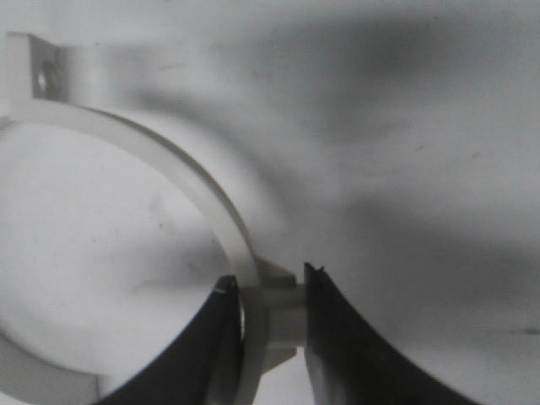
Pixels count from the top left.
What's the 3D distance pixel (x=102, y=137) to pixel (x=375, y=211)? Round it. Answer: Roughly 10 cm.
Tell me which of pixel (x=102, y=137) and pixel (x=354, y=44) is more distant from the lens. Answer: Pixel (x=354, y=44).
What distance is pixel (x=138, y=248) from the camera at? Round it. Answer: Roughly 17 cm.
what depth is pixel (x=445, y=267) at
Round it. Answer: Roughly 16 cm.
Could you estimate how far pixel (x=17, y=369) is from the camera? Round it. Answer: Roughly 17 cm.
